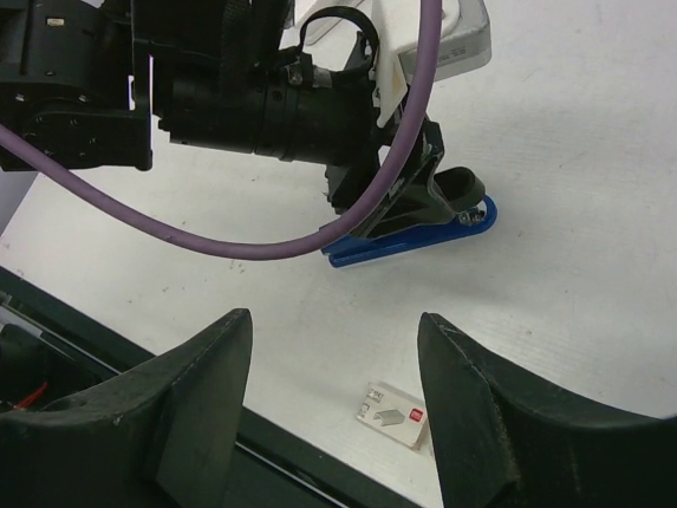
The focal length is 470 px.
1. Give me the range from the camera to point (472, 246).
0.388 metres
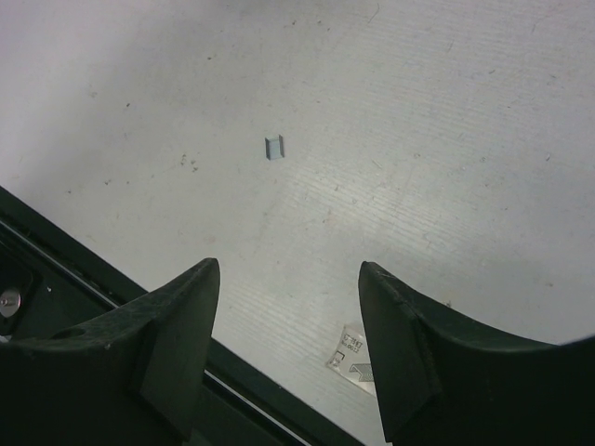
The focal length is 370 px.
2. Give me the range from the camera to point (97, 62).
0.393 metres
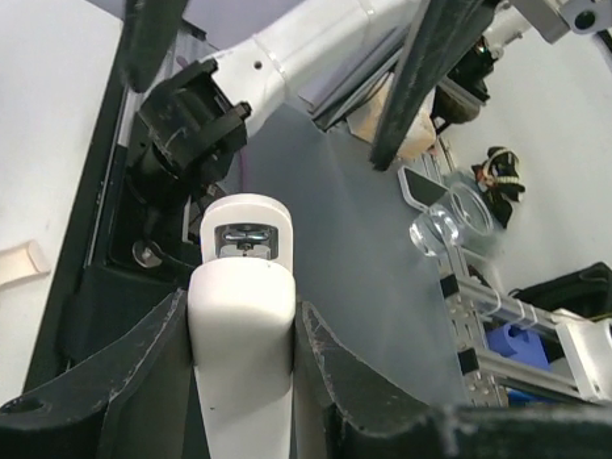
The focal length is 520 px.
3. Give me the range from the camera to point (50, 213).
0.435 metres
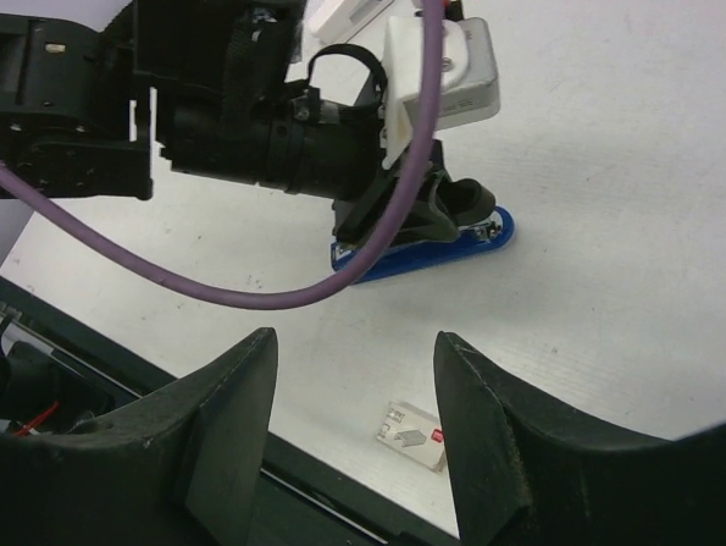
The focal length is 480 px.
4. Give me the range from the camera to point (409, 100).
0.215 metres
